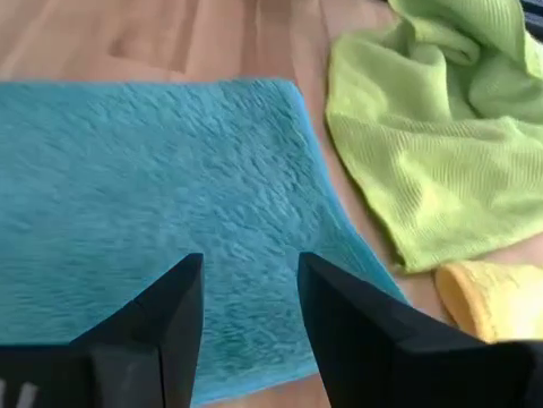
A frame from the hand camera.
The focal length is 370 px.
How much farther forward along the gripper's pointing direction is the yellow towel at (509, 302) than the fingertips (meters)? Use a full sentence. Answer: The remaining forward travel before the fingers are even with the yellow towel at (509, 302) is 0.034 metres.
Could you tell me the side and height adjustment to line the gripper up with the teal towel at (41, 190) (meters)? Use a full sentence. Answer: Aiming the tool tip at the teal towel at (41, 190) without moving forward requires 0.081 metres left and 0.010 metres up.
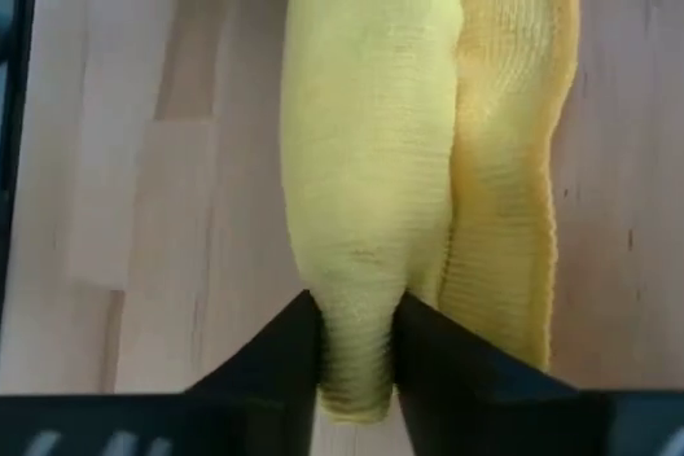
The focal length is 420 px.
Could you tell me the side and height adjustment to line the gripper up with the yellow towel at (389, 239) (meters)? Use a full sentence. Answer: Aiming the tool tip at the yellow towel at (389, 239) without moving forward requires 0.008 metres right and 0.020 metres up.
